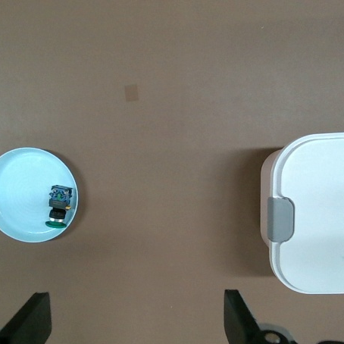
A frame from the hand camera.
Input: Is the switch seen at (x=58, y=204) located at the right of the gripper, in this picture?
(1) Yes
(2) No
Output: 2
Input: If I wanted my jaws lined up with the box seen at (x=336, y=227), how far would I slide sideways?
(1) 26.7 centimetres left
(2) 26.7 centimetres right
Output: 2
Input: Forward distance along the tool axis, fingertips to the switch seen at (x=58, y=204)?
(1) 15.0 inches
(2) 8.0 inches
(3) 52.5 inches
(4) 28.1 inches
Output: 1
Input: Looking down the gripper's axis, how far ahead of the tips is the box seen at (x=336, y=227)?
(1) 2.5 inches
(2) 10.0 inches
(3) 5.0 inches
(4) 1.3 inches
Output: 2
